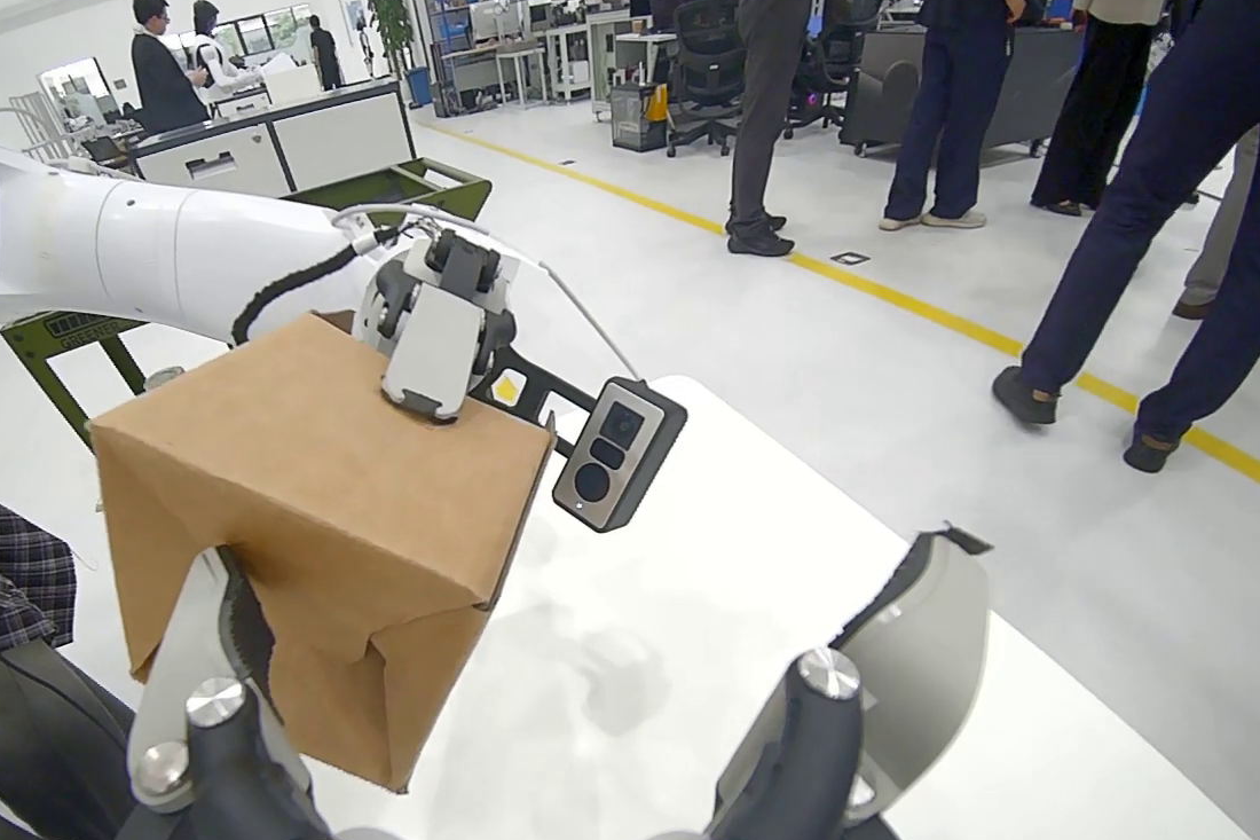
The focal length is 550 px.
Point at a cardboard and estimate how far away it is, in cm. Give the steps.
Position in the image: (368, 521)
Edges: (91, 435), (487, 614)
Apparent size = sqrt((487 - 91)**2 + (614 - 435)**2) = 435 px
True size ~ 8.3 cm
Depth = focal length * true size / apparent size = 550 * 8.3 / 435 = 10.5 cm
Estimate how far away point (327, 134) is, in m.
1.313
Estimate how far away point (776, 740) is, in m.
0.074
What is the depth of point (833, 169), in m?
2.814
